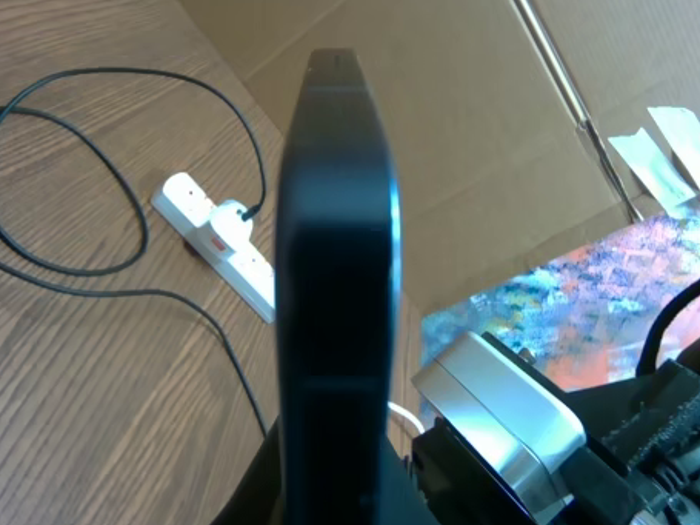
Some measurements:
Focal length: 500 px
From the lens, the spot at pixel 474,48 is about seventy-nine centimetres away.
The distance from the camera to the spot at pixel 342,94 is seven centimetres.
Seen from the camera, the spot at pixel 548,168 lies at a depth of eighty-seven centimetres.
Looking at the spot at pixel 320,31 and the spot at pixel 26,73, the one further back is the spot at pixel 320,31.
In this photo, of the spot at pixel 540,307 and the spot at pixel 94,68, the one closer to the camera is the spot at pixel 94,68.
